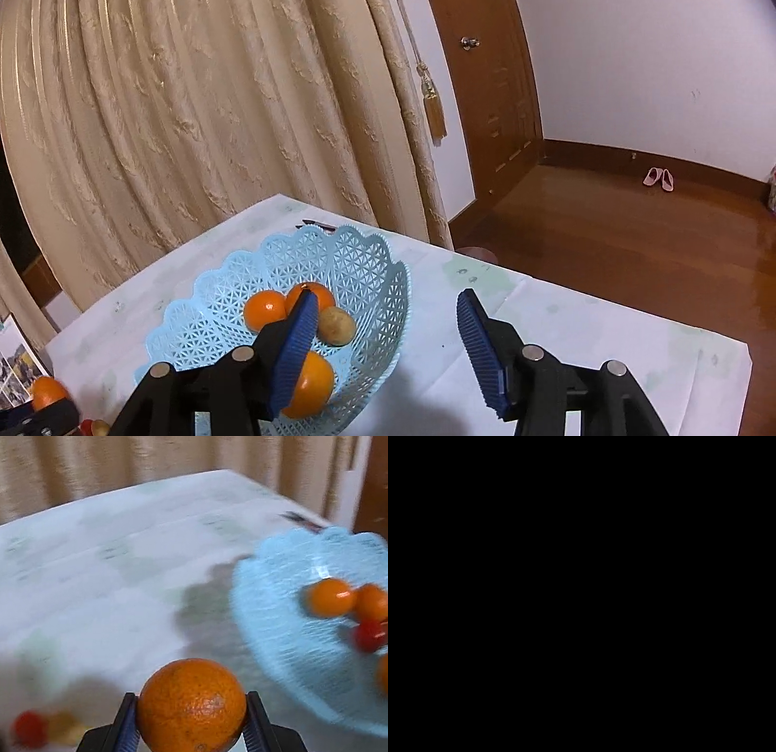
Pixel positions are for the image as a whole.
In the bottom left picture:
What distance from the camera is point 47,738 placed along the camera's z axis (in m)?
0.177

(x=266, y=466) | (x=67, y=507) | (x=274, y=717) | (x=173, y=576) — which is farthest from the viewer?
(x=266, y=466)

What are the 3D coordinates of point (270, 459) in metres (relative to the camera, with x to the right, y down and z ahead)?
(0.200, -0.358, 0.796)

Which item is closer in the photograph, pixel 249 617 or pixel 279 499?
pixel 249 617

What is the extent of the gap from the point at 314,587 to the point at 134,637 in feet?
0.515

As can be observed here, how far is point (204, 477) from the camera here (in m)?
0.516

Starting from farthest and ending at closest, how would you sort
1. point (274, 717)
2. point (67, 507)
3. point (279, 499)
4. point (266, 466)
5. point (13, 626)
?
1. point (266, 466)
2. point (279, 499)
3. point (67, 507)
4. point (13, 626)
5. point (274, 717)

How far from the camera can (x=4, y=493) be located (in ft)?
1.611

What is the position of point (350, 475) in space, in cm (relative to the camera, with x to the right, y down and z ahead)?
(66.9, -51.6, 122.5)

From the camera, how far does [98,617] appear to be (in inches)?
11.03

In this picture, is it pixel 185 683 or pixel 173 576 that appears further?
pixel 173 576

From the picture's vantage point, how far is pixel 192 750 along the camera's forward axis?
9.5 cm

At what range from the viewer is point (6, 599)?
301mm

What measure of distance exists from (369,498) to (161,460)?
3.808 ft

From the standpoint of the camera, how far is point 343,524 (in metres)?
1.397

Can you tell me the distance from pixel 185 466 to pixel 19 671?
2.264 ft

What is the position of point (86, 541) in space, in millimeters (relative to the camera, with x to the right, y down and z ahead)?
(-130, -65, 377)

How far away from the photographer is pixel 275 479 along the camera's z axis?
0.847 meters

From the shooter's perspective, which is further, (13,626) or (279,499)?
(279,499)

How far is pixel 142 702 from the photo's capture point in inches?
4.06

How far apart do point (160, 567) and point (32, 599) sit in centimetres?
13.5

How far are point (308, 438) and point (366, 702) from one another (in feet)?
2.621
